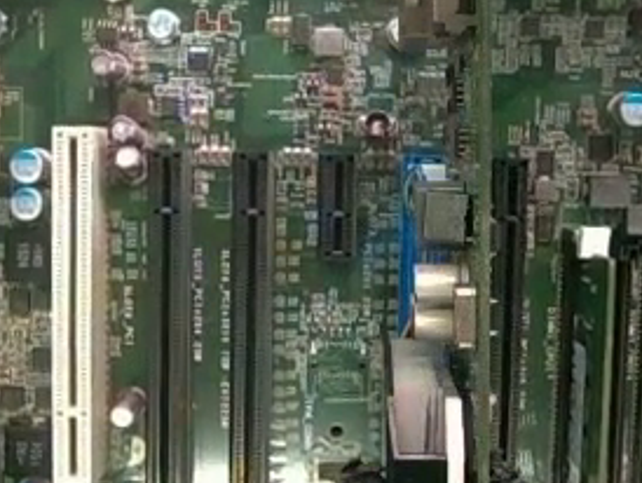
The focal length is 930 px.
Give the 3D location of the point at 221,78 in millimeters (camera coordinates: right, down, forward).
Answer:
(-24, -40, 225)

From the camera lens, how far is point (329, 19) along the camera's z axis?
0.223 metres

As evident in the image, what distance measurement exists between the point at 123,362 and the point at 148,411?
0.045ft

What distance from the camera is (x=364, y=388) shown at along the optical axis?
23.2 cm

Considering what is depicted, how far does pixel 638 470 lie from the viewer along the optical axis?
229 millimetres

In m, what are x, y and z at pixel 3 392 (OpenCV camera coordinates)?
(-0.078, 0.037, 0.233)

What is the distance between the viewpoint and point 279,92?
0.739 ft

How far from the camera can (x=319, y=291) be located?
230 mm

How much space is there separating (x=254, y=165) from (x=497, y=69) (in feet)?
0.209

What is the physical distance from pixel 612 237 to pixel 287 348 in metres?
0.083

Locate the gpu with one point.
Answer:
(422, 481)

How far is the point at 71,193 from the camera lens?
218 millimetres

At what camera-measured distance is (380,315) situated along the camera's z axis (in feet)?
0.754

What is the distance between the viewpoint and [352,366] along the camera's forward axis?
0.231m

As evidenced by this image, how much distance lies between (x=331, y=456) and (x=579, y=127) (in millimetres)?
102
